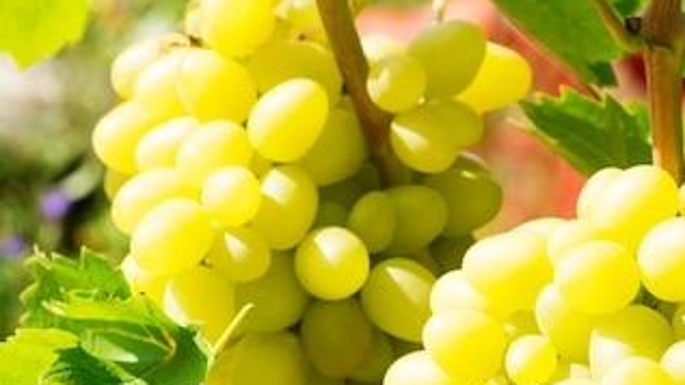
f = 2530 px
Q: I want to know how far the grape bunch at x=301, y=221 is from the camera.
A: About 28.0 inches
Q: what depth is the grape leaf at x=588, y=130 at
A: About 29.2 inches
